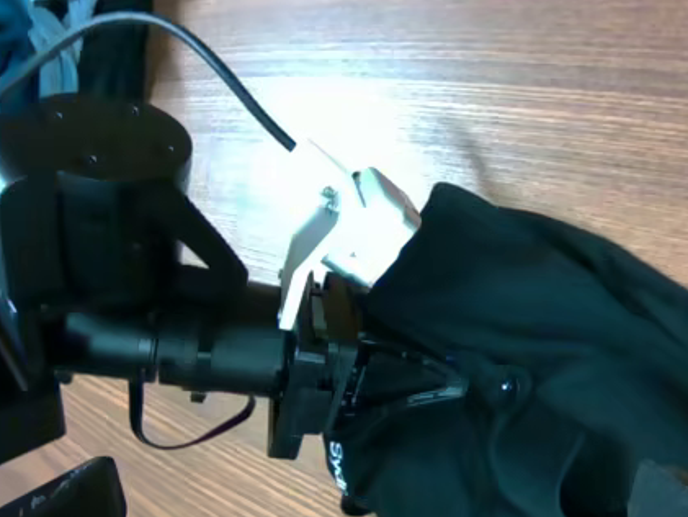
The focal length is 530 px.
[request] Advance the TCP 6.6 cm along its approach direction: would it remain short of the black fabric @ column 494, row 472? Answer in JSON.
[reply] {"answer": true}
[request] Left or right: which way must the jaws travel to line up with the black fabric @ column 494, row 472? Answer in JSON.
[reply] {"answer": "right"}
